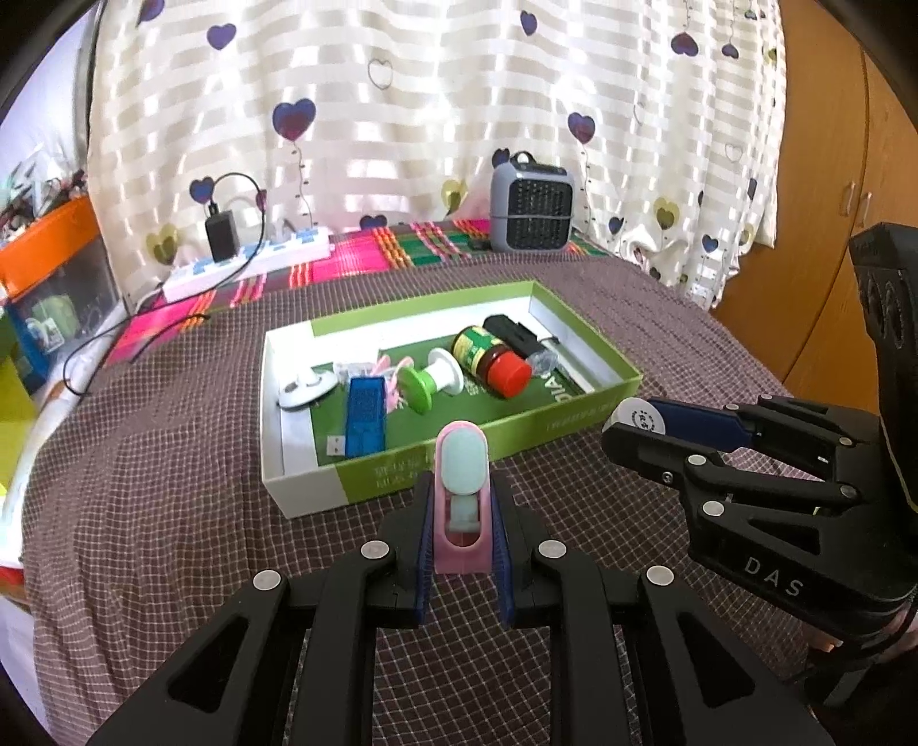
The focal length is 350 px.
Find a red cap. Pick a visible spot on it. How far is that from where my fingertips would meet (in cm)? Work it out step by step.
Where the fingertips would meet: at (457, 482), depth: about 13.1 cm
Red cap: at (511, 374), depth: about 22.8 cm
Ahead = object depth - fingertip depth = 22.8 - 13.1 = 9.7 cm
Right of the fingertips: about 3.5 cm
Down from the fingertips: about -4.5 cm
Total distance = sqrt(ahead^2 + right^2 + down^2) = sqrt(9.7^2 + 3.5^2 + (-4.5)^2) = 11.3 cm
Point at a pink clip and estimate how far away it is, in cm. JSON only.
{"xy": [457, 552], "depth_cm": 9.4}
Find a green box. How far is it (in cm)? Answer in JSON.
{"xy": [304, 480], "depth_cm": 15.3}
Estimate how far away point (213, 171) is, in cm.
35.8
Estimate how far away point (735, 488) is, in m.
0.082
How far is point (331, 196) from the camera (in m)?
0.463
